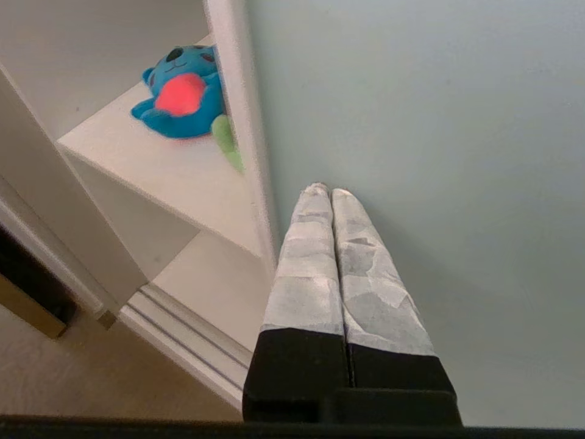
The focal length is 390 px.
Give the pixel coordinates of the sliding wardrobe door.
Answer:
(478, 152)

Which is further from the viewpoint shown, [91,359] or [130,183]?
[91,359]

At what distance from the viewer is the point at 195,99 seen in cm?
56.0

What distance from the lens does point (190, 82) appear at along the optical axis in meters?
0.561

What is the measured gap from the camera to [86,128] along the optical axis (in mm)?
634

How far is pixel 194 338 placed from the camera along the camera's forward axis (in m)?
0.902

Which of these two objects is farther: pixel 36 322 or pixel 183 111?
pixel 36 322

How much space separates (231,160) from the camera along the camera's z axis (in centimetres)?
52.5

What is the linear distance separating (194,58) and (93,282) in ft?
1.811

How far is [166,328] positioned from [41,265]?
1.028ft

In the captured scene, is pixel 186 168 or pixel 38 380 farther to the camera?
pixel 38 380

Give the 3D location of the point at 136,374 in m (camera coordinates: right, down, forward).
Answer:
(-0.373, 0.371, 0.928)

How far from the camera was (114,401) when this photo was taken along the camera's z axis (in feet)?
2.924

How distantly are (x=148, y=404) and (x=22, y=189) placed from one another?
0.541 meters

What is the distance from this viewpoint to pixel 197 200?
52.1cm

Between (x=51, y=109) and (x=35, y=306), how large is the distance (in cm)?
50.7

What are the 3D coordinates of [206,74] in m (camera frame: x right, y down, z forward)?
(-0.129, -0.218, 0.585)

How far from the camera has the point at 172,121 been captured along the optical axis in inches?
22.25
